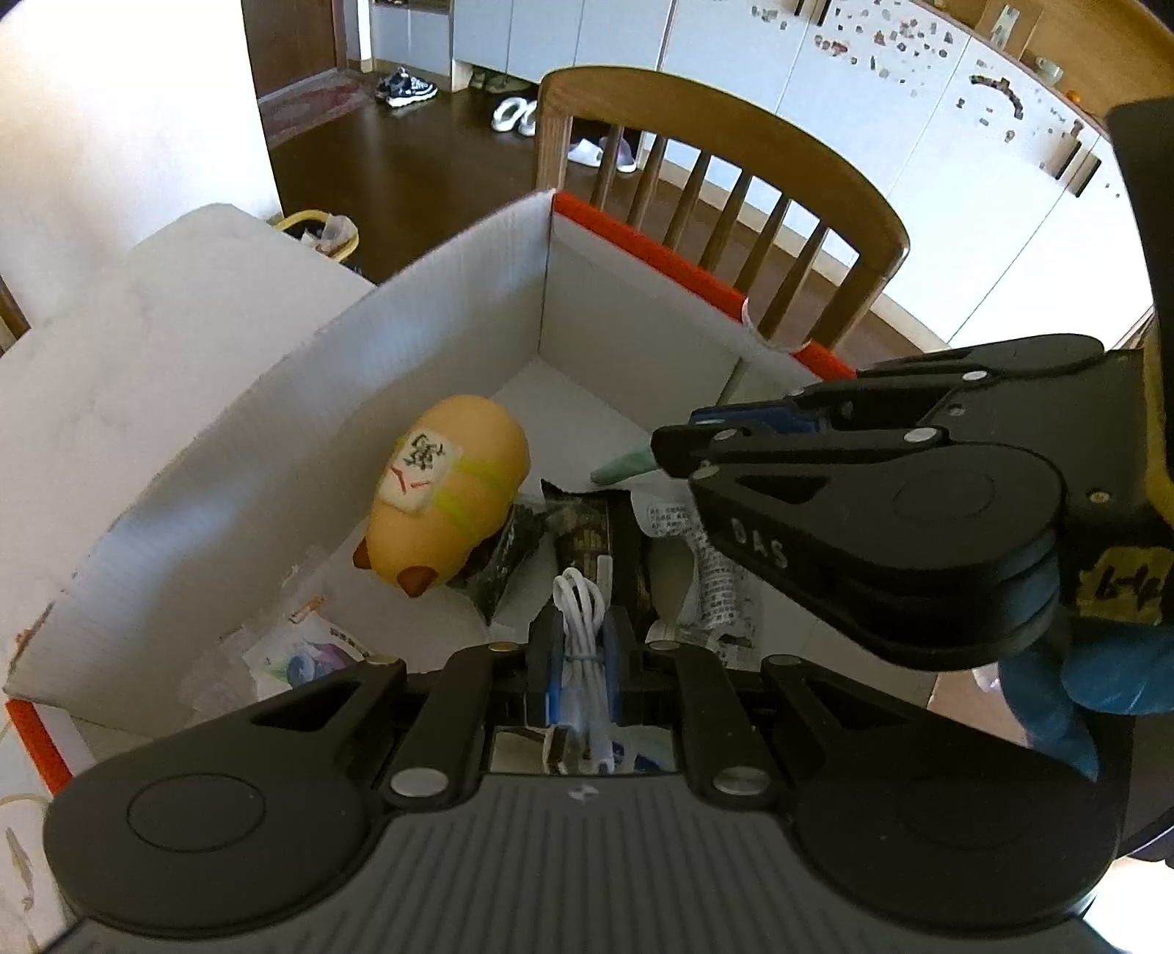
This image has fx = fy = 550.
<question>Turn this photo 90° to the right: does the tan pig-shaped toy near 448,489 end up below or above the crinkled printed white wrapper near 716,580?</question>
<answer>Above</answer>
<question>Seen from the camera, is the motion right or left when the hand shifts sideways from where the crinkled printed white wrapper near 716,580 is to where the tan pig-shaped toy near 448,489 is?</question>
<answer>Left</answer>
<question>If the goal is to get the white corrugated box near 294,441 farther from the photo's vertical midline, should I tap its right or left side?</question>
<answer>Right</answer>
